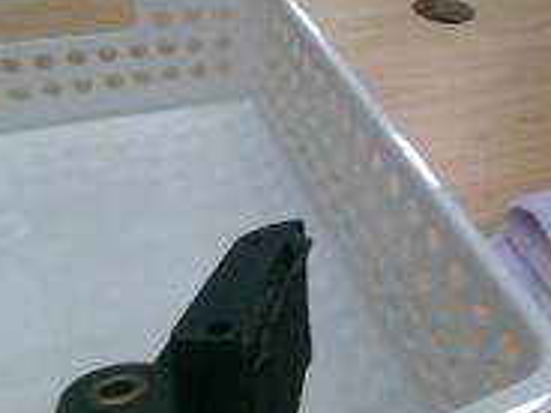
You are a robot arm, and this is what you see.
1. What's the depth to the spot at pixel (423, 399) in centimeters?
Around 22.8 centimetres
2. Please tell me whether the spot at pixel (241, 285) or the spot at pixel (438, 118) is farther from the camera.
The spot at pixel (438, 118)
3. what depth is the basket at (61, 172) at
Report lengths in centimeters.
Around 34.2 centimetres
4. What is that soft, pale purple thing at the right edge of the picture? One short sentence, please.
It appears to be a folded or bunched-up piece of cloth, perhaps a towel.
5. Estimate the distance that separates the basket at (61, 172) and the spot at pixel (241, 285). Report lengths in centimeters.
Around 27.8 centimetres
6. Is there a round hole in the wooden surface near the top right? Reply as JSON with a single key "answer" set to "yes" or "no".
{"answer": "yes"}
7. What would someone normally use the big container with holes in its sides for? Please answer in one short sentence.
It is normally used for storing or carrying things.
